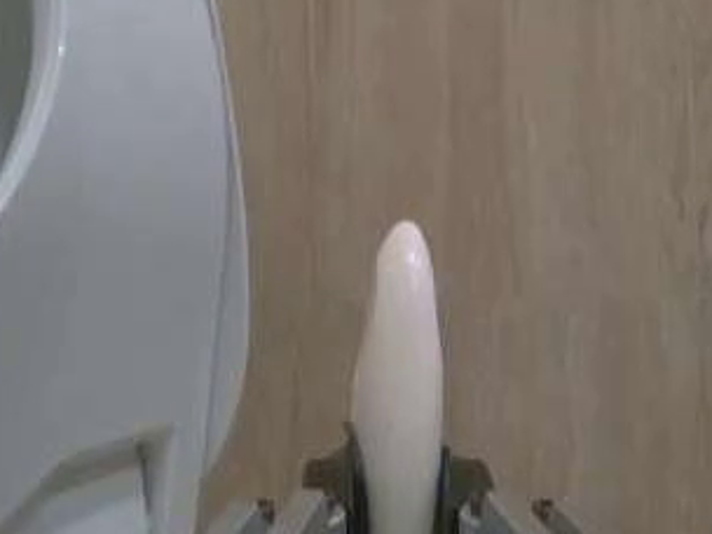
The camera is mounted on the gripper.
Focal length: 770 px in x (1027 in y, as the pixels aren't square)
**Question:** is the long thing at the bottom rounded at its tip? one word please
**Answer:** yes

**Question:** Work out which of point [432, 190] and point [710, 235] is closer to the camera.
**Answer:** Point [710, 235].

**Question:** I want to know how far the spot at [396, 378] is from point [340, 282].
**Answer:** 43.0 cm.

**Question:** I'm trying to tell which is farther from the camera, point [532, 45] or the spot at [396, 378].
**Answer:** Point [532, 45].

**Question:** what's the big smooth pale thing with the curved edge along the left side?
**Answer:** it looks like part of a white toilet.

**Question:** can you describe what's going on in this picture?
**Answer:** the camera is looking down at a brownish floor with a wood-like grain. a large white fixture that looks like a toilet fills the left side. at the bottom, a smooth, pale, elongated object with a rounded tip sits between the dark gripper fingers.

